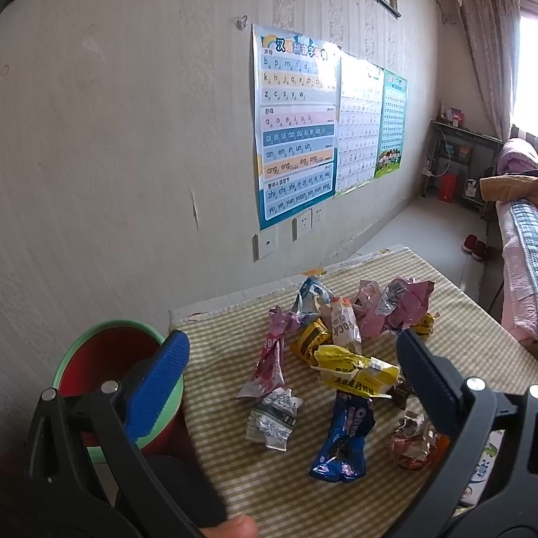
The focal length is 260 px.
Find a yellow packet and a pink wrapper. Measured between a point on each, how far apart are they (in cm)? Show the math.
Yellow packet: at (315, 335), depth ≈ 33.0 cm
Pink wrapper: at (266, 376), depth ≈ 29.8 cm
Difference in the image plane ≈ 7.8 cm
Depth difference = 33.0 − 29.8 = 3.2 cm
Total distance = √(difference in the image plane² + depth difference²) = √(7.8² + 3.2²) = 8.4 cm
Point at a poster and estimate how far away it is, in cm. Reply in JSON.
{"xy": [296, 70], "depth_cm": 57.4}
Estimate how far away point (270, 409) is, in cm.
24.1
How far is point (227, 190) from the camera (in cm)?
60.1
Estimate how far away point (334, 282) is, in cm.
47.5
